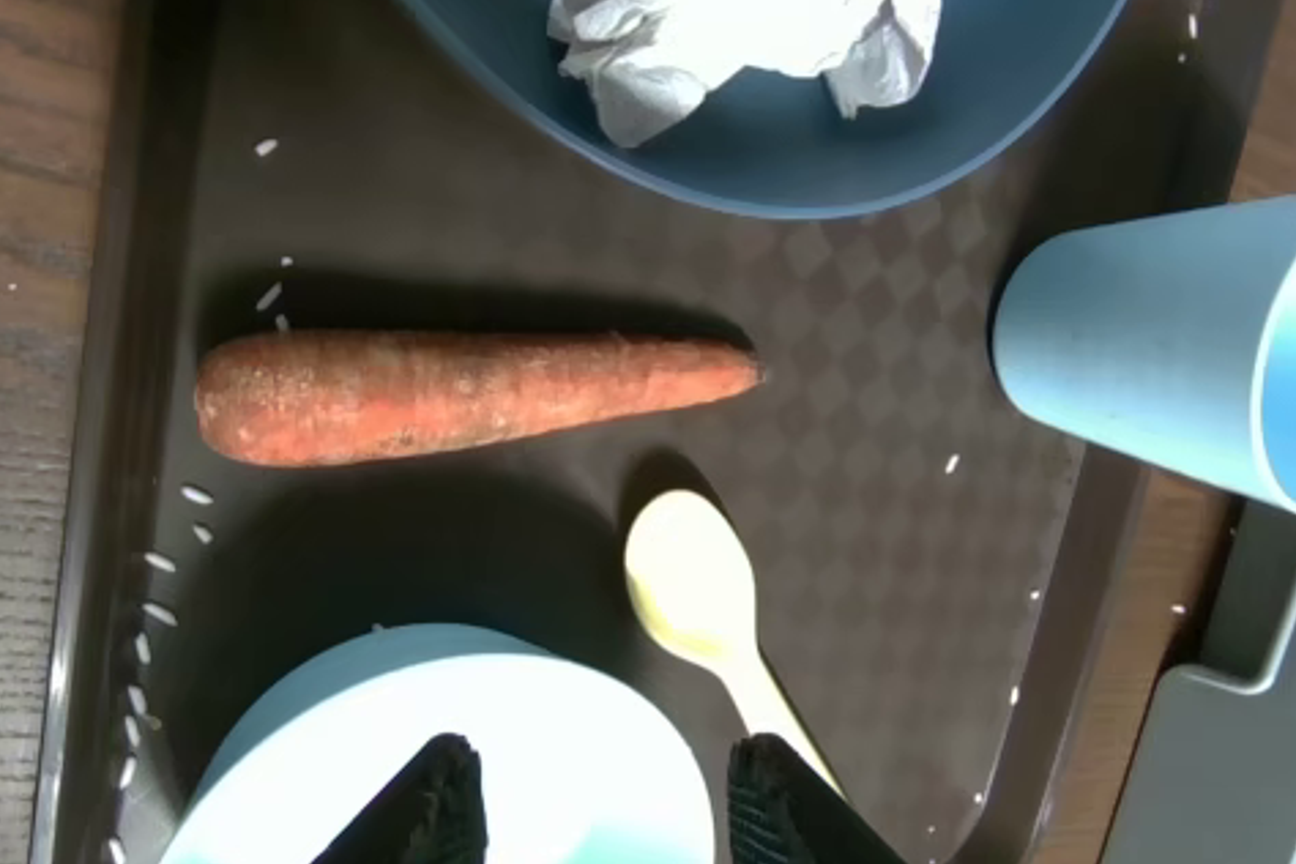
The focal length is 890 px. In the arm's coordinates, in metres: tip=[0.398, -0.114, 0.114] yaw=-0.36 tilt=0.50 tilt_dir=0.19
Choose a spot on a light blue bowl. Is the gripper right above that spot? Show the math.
Light blue bowl: at (764, 159)
Where the gripper would land: (372, 515)
Gap right in the image ≈ 0.079 m
Gap up in the image ≈ 0.078 m
Image right, in the arm's axes = (cos(yaw), sin(yaw)) = (cos(-0.36), sin(-0.36)) = (0.936, -0.352)
Image up, in the arm's axes = (-sin(yaw), cos(yaw)) = (0.352, 0.936)
Move = gap right × image right + gap up × image up = 0.079 × (0.936, -0.352) + 0.078 × (0.352, 0.936) = (0.101, 0.045) m
Goal = tip + move = (0.398, -0.114) + (0.101, 0.045) = (0.499, -0.069) m
Length of the move = √(0.101² + 0.045²) = 0.111 m
Lined up (within 0.02 m)? 0.111 ≥ 0.02, so no
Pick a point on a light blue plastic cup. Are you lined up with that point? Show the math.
Light blue plastic cup: at (1226, 337)
Where the gripper would land: (372, 515)
Gap right in the image ≈ 0.167 m
Gap up in the image ≈ 0.042 m
Image right, in the arm's axes = (cos(yaw), sin(yaw)) = (cos(-0.36), sin(-0.36)) = (0.936, -0.352)
Image up, in the arm's axes = (-sin(yaw), cos(yaw)) = (0.352, 0.936)
Move = gap right × image right + gap up × image up = 0.167 × (0.936, -0.352) + 0.042 × (0.352, 0.936) = (0.171, -0.019) m
Goal = tip + move = (0.398, -0.114) + (0.171, -0.019) = (0.569, -0.133) m
Length of the move = √(0.171² + (-0.019)²) = 0.172 m
Lined up (within 0.02 m)? 0.172 ≥ 0.02, so no
